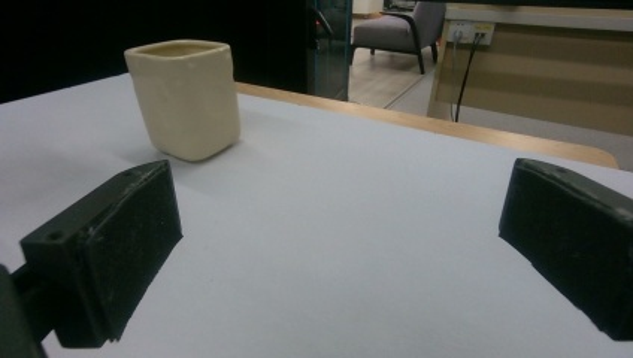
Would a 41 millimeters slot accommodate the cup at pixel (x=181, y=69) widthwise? No.
